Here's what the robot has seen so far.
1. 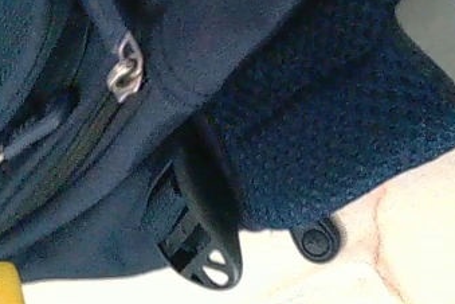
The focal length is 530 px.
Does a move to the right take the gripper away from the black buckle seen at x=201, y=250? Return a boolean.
true
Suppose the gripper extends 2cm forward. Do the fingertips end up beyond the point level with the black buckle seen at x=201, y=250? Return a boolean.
false
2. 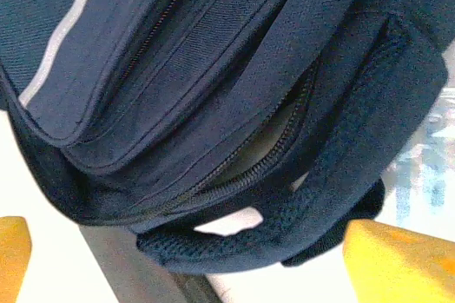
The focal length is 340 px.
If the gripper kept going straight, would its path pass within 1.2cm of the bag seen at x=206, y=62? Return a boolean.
false
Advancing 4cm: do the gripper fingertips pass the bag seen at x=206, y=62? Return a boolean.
false
